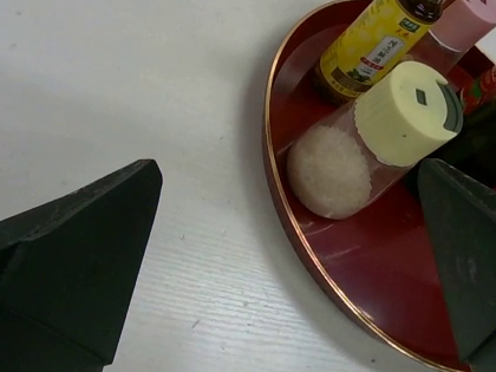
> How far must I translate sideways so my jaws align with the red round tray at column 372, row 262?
5.1 cm to the right
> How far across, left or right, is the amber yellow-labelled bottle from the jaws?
6.3 cm to the right
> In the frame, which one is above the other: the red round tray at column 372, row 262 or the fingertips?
the fingertips
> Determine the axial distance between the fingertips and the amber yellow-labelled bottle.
approx. 14.0 cm
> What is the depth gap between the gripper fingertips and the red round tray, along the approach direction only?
approx. 3.6 cm
